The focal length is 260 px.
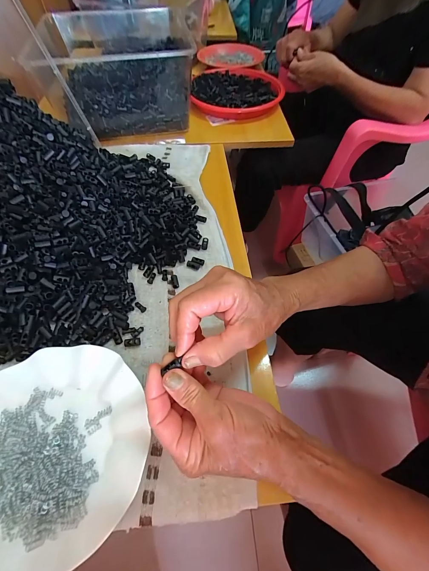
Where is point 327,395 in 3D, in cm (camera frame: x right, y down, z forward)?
(33.3, 32.5, 77.3)

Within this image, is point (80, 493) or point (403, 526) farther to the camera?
point (80, 493)

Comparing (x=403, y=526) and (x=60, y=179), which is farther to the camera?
(x=60, y=179)

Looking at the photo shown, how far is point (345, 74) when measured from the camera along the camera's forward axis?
59.0 centimetres

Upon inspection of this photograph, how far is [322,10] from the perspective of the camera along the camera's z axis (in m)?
1.639

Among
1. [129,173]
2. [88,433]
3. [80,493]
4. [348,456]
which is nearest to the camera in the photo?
[80,493]

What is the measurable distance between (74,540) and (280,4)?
2.012m

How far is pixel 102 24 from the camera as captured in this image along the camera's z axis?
0.684 metres

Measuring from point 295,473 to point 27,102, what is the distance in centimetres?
57.7

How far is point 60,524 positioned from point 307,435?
22.3cm

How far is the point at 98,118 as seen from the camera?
515 mm

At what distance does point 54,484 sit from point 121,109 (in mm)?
594

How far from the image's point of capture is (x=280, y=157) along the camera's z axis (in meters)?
0.657

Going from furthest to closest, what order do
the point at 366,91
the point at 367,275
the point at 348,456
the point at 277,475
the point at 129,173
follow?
the point at 348,456 > the point at 366,91 > the point at 129,173 > the point at 367,275 > the point at 277,475

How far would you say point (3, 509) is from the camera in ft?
0.738

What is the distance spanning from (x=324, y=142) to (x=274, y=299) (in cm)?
63.6

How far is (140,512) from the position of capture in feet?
0.768

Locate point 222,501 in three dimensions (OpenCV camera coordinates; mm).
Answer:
(8, 199, 240)

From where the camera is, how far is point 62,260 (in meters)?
0.336

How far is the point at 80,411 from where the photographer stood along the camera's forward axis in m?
0.273

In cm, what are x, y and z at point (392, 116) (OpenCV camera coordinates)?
(43.3, -41.2, 63.5)

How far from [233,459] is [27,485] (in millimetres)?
191

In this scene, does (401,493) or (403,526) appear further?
(401,493)
